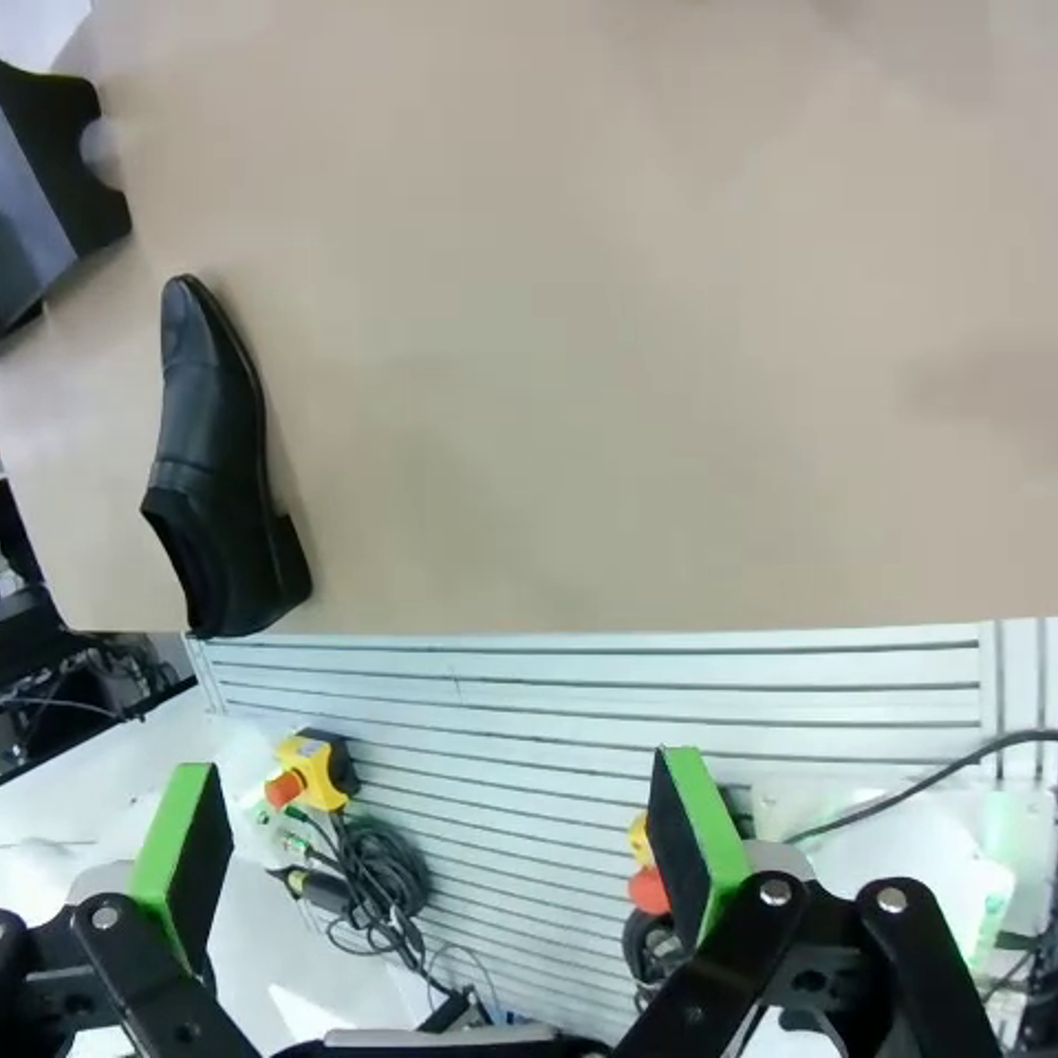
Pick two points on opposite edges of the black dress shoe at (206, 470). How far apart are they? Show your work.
True size ≈ 26.4 cm
Edge pixels: (161, 297), (249, 634)
Apparent size = sqrt((249 - 161)^2 + (634 - 297)^2) = 348 px
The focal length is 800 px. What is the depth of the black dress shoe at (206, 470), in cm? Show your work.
Distance = focal length * true size / apparent size = 800 * 26.4 / 348 = 60.7 cm
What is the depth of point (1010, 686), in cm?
41.5
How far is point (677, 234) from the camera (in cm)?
34.2
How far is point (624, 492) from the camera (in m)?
0.412
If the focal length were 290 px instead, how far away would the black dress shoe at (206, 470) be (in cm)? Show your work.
Distance = focal length * true size / apparent size = 290 * 26.4 / 348 = 22.0 cm
